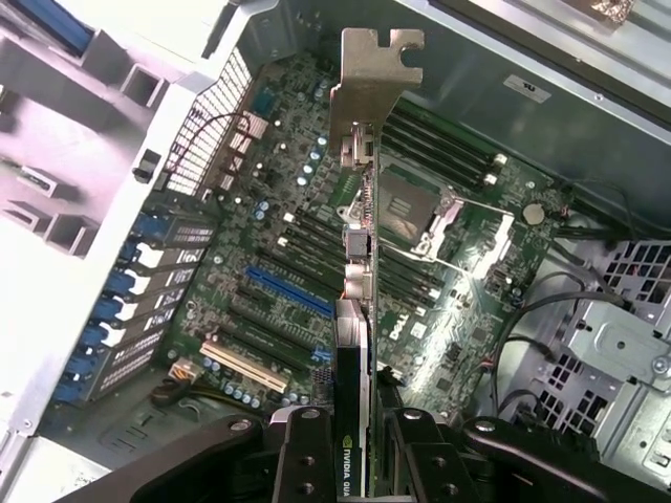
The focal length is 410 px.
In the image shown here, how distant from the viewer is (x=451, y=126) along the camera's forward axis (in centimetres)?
38.1

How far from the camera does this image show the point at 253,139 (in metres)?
0.36

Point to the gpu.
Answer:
(355, 263)

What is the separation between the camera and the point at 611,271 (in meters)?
0.39

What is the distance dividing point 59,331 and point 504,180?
1.212 ft

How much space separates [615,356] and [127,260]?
36.0 centimetres

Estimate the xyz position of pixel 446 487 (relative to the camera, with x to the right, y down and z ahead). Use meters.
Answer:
(0.021, 0.043, 0.076)

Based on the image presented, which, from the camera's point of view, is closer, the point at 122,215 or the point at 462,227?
the point at 122,215

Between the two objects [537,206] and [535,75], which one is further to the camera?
[537,206]

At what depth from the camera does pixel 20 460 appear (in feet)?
0.80

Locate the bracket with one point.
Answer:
(375, 74)

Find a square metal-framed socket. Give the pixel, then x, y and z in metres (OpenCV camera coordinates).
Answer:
(414, 215), at (0.074, -0.038, 0.383)

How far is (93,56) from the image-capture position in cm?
36.3

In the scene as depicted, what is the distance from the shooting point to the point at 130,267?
27.7 centimetres

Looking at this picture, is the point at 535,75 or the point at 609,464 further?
the point at 609,464

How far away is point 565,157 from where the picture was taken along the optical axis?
0.34 meters

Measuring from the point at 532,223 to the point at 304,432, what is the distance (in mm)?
349

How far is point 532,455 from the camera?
9.1cm

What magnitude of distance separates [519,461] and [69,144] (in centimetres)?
45.7

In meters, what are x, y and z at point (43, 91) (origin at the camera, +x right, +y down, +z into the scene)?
(-0.222, -0.126, 0.311)
